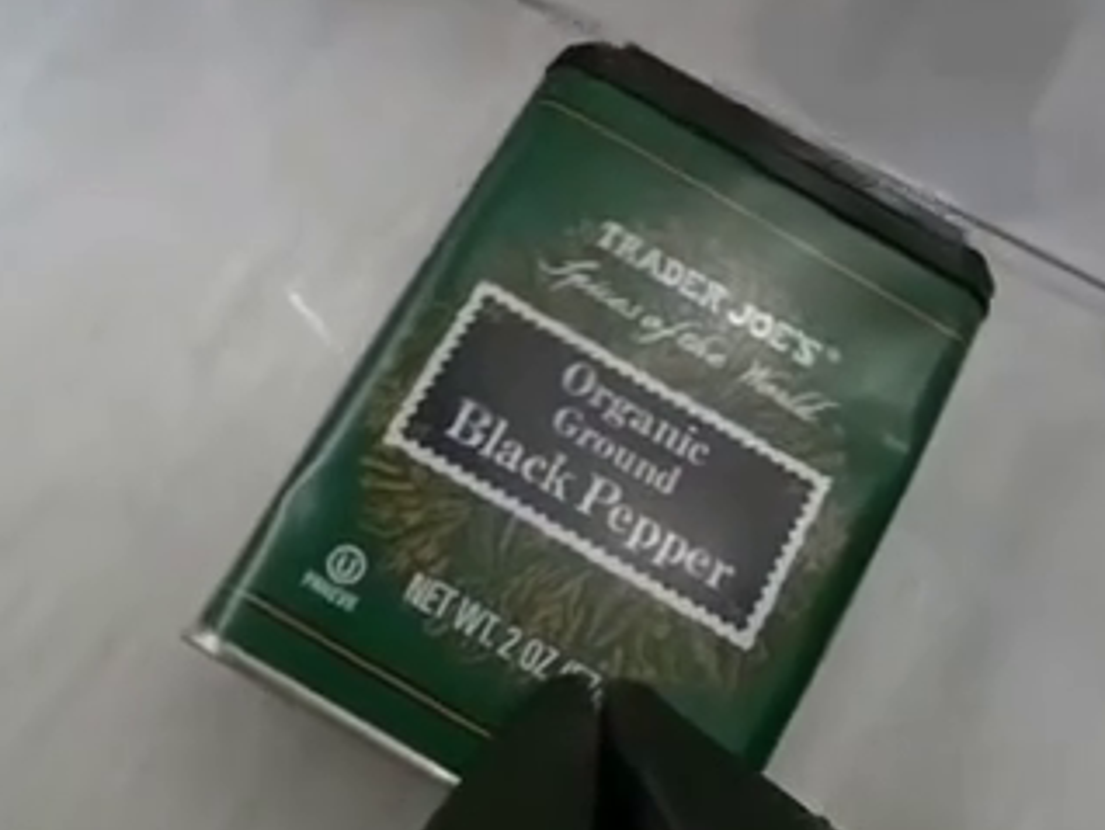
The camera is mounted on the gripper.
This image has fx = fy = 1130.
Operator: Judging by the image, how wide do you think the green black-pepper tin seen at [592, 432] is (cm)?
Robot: 4.9
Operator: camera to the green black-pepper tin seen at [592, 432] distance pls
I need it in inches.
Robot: 4.0
